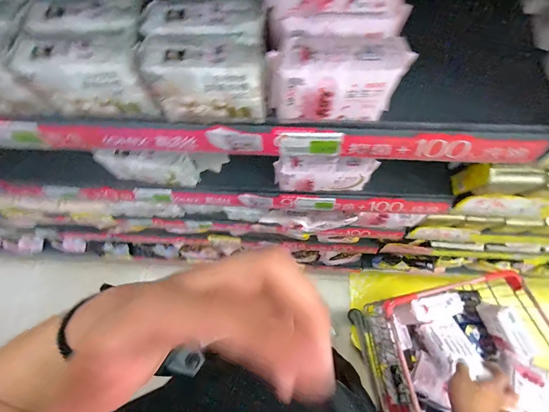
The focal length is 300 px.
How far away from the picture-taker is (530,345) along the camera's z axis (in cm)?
72.4

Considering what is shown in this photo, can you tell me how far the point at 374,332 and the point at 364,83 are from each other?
0.75 meters

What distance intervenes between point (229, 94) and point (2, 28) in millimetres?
252

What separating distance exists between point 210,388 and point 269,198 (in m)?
0.37

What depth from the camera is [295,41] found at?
1.029 ft

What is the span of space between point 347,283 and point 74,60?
4.436 feet

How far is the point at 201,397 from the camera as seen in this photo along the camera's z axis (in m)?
0.33

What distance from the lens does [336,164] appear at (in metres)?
0.54

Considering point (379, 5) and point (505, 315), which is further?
point (505, 315)

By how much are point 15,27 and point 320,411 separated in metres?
0.55

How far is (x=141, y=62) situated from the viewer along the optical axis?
30.9 cm

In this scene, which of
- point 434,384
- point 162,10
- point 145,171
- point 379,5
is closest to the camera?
point 379,5

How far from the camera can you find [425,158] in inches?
15.79

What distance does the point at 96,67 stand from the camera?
1.034 feet

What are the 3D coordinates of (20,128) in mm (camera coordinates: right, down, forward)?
(-350, -107, 414)

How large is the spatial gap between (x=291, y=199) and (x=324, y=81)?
33.3 centimetres

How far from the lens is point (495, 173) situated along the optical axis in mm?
495

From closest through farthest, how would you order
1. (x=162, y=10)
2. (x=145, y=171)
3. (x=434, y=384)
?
1. (x=162, y=10)
2. (x=145, y=171)
3. (x=434, y=384)

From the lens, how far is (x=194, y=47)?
31.5cm

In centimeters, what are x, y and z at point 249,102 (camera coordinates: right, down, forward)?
(-2.9, -12.1, 35.1)

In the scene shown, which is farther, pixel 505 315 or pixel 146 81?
pixel 505 315

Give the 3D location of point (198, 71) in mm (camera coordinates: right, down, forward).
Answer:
(-79, -139, 312)
